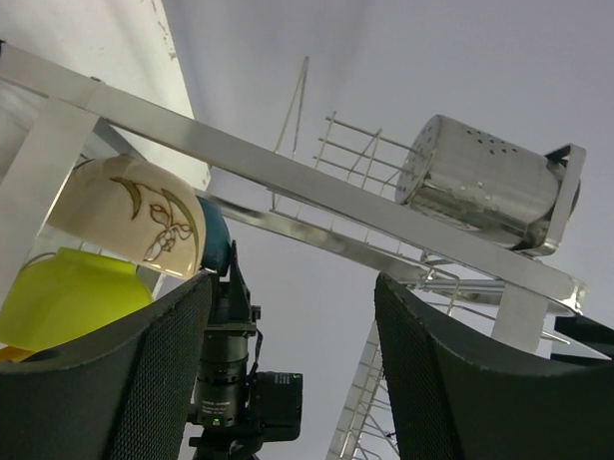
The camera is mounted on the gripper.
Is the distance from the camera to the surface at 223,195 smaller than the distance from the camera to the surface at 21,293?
no
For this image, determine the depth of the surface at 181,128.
21.1 cm
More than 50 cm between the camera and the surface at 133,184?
no
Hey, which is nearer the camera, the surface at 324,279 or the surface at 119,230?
the surface at 119,230
